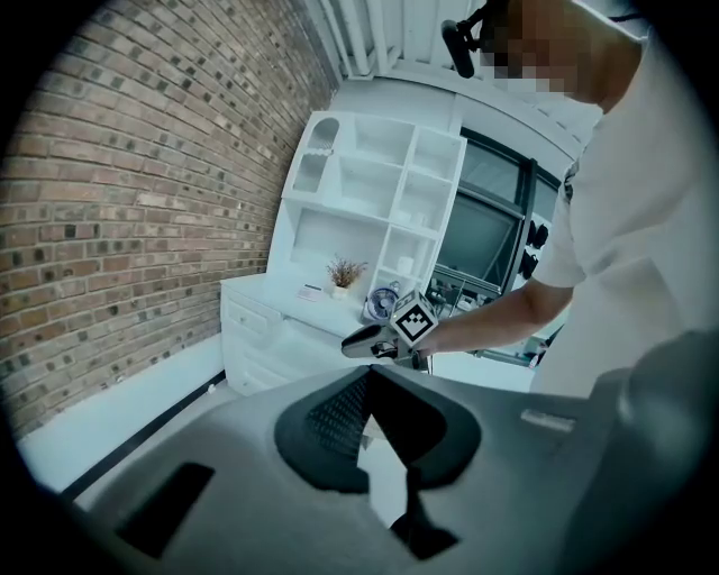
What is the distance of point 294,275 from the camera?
1158mm

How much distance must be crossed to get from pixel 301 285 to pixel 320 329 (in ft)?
1.411

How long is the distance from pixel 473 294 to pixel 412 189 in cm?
118.9

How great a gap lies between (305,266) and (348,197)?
0.608m

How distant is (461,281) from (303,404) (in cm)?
167.0

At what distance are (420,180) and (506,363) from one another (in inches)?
83.12

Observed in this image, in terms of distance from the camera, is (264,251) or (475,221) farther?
(475,221)

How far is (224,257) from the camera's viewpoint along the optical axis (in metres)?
0.801

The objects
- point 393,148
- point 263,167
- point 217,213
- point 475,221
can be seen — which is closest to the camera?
point 217,213

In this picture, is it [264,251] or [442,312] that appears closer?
[264,251]

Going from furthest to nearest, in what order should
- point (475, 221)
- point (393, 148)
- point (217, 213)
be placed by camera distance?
point (475, 221) > point (393, 148) > point (217, 213)

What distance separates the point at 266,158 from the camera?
81.5 centimetres

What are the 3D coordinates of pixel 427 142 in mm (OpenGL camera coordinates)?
(407, 900, -841)

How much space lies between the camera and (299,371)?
627 millimetres

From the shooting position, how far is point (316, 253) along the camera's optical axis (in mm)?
1238

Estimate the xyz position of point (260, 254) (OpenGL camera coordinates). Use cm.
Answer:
(-73.3, 22.0, -109.8)

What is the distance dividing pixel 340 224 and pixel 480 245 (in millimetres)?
1348

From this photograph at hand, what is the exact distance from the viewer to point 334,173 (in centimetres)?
90.3

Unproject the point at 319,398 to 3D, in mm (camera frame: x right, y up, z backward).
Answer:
(-20, -52, -68)

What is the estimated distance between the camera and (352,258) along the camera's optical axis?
3.905 feet

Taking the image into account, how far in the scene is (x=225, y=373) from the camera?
2.970ft

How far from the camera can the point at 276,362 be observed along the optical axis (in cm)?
64.2

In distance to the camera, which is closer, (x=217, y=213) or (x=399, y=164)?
(x=217, y=213)
